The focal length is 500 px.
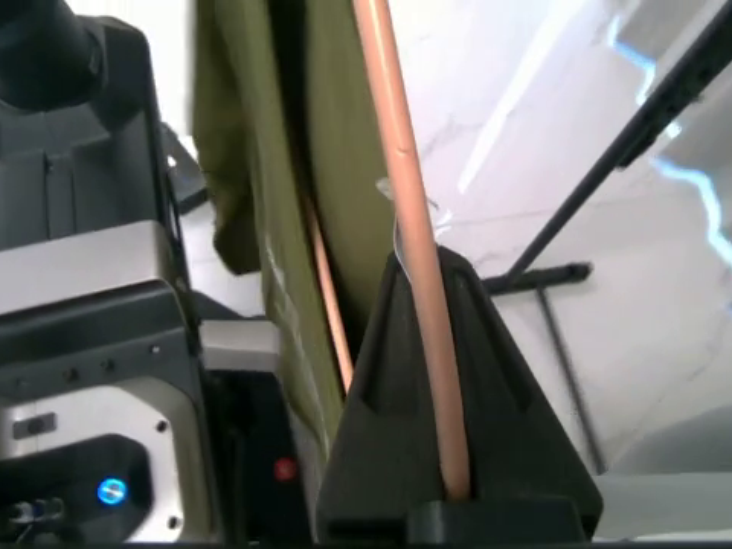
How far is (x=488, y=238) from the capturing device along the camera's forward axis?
44.19 inches

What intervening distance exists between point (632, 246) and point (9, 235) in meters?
1.197

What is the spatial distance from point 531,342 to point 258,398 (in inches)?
23.78

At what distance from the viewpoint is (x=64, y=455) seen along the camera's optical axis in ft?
1.083

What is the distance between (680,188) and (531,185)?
0.409 m

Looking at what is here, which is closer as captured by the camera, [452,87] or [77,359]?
[77,359]

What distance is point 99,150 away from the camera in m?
0.399

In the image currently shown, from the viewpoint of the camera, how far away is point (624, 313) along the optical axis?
1081mm

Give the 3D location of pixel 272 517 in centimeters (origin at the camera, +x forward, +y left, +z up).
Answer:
(64.4, 12.2, -31.9)

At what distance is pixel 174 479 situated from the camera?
0.320 metres

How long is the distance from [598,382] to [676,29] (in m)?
0.946

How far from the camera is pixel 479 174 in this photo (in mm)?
1187

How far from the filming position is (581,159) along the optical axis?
4.016ft

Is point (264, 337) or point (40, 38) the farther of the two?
point (264, 337)

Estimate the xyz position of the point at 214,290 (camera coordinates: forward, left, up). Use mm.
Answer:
(1016, 308, -32)

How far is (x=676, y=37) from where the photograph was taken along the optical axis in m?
1.238

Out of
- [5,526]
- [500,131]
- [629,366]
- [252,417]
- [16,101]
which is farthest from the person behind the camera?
[500,131]

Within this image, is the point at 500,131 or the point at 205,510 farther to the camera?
the point at 500,131

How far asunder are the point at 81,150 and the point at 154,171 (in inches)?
2.36

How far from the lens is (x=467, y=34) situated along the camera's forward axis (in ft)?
4.457

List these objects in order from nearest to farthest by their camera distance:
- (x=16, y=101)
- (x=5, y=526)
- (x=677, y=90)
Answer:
(x=5, y=526), (x=16, y=101), (x=677, y=90)

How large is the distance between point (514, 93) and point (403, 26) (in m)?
0.362

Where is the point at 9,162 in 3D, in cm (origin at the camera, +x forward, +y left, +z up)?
(39.0, 27.8, 8.8)
